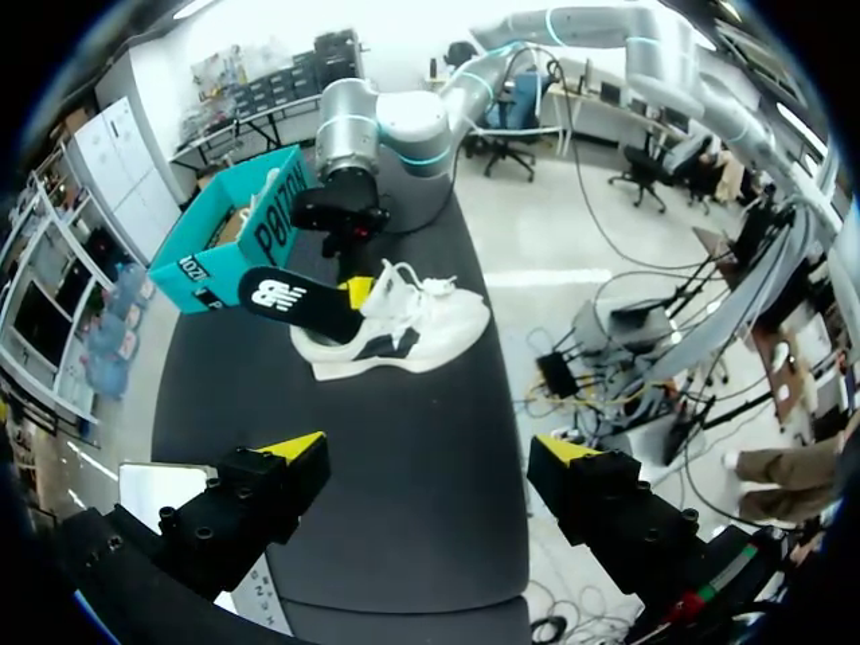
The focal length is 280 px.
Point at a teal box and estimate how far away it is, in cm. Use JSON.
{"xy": [198, 276], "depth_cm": 39.5}
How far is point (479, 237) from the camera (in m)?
1.665
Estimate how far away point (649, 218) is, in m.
1.898
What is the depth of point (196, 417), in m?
0.372
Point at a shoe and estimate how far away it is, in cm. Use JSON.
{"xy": [422, 323], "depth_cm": 38.4}
